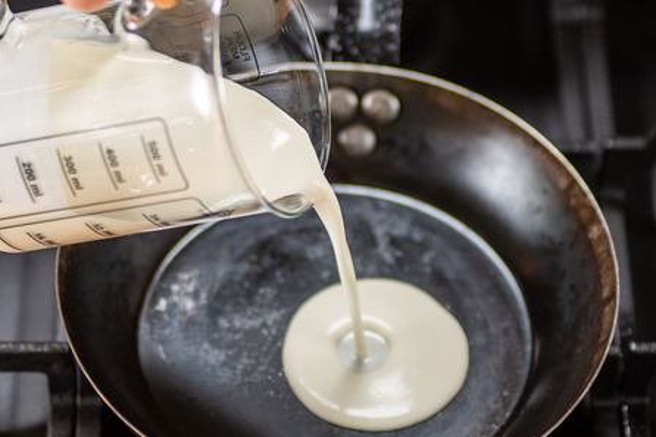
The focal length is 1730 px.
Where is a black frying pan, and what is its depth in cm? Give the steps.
Location: (402, 227)
Edge pixels: (97, 390), (605, 236)
Size in the image = sqrt((605 - 97)^2 + (390 - 236)^2) = 531 px
Actual size ≈ 24.1 cm
Distance from the camera = focal length * actual size / size in the image = 1730 * 24.1 / 531 = 78.5 cm
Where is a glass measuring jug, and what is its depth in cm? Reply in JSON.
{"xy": [128, 111], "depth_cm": 64.2}
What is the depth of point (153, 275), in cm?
81.0
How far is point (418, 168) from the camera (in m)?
0.832
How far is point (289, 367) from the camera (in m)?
0.769
